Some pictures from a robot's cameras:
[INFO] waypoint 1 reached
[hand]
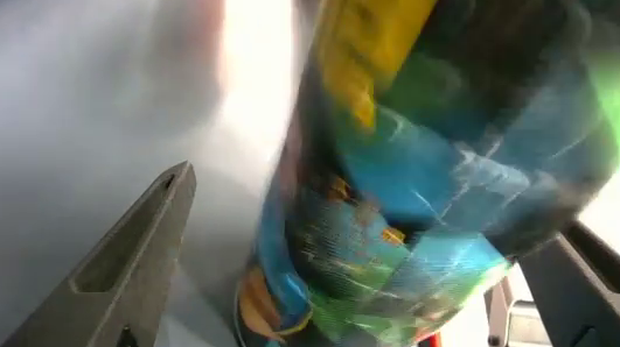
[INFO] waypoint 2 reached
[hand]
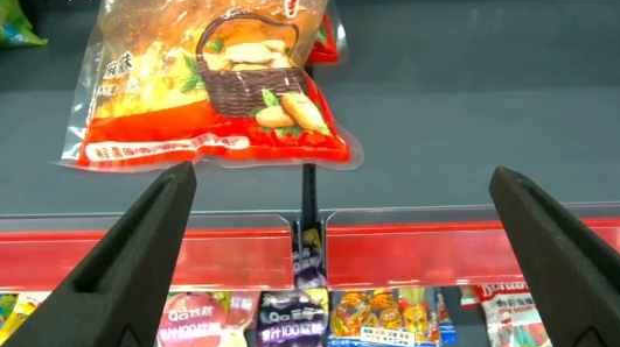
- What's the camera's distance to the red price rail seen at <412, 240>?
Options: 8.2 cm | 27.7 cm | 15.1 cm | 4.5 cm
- 27.7 cm
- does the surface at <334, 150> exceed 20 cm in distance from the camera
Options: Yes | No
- Yes
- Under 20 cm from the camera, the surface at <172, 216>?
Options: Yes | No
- Yes
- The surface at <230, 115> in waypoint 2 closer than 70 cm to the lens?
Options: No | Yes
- Yes
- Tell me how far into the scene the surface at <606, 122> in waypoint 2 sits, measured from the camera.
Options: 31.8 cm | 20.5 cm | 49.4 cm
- 31.8 cm
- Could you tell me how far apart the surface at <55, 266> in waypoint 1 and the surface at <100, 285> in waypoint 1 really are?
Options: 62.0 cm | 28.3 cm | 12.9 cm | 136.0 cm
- 12.9 cm
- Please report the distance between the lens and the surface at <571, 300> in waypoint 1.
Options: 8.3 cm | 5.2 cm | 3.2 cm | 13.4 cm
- 8.3 cm
